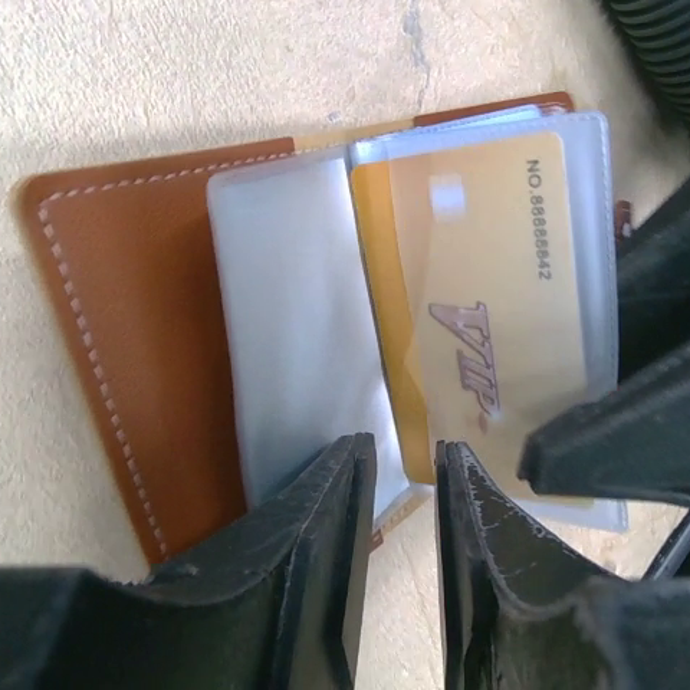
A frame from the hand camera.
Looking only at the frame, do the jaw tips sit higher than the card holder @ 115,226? no
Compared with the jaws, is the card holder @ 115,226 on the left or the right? left
